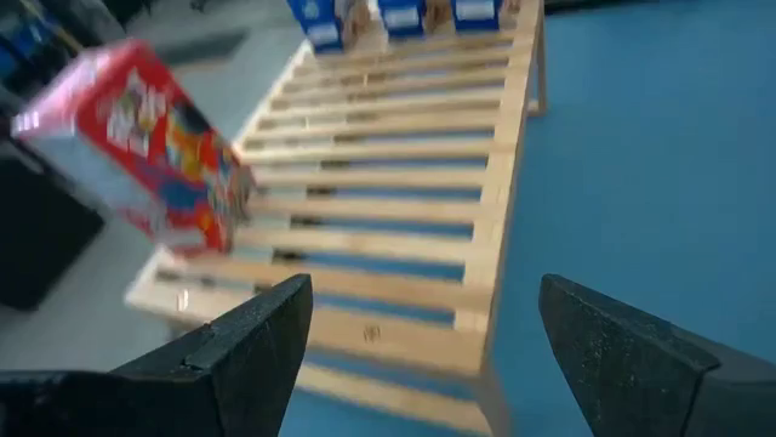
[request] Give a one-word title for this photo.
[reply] Rack
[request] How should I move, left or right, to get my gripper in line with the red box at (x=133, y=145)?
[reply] Left.
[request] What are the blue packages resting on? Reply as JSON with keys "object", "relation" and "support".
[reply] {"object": "blue packages", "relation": "on", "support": "wooden slatted rack"}
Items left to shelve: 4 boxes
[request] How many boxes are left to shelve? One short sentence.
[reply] There are 4 boxes left to shelve.
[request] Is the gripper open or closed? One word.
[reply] Open
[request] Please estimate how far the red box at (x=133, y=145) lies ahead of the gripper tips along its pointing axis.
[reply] 11.6 centimetres.
